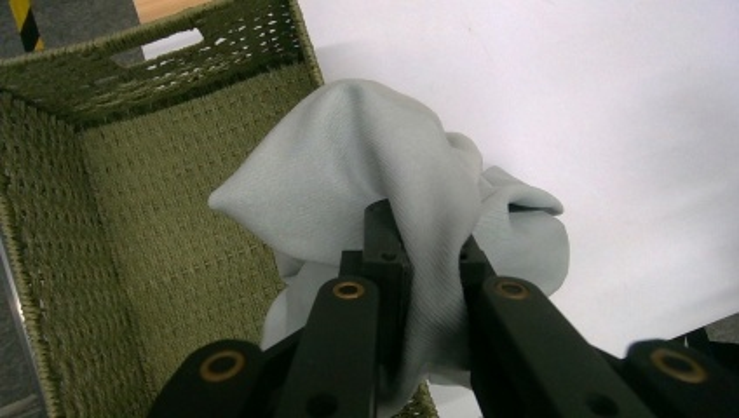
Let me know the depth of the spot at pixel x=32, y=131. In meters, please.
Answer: 0.327 meters
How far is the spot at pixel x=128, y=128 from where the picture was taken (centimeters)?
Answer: 39.5 centimeters
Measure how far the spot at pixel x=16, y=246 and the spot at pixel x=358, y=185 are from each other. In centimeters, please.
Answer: 30.1 centimeters
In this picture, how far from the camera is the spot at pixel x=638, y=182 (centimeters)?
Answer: 42.5 centimeters
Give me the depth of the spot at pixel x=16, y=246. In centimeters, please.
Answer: 27.2 centimeters
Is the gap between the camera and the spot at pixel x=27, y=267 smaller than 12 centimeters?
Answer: No
